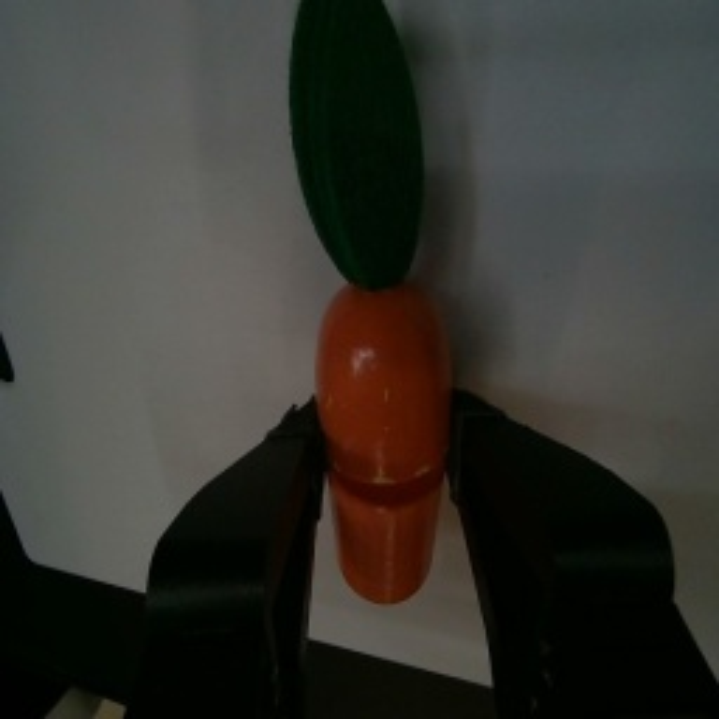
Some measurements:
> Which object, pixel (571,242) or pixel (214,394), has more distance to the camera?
Pixel (214,394).
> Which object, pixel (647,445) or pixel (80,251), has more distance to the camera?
Pixel (80,251).
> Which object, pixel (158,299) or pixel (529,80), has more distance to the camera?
Pixel (158,299).
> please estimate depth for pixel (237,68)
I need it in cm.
It's 11.6 cm away.
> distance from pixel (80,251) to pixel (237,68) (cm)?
Looks like 8.1 cm.
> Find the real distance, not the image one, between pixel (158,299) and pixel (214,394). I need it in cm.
Around 3.1 cm, point to point.
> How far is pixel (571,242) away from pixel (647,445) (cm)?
I get 5.0 cm.
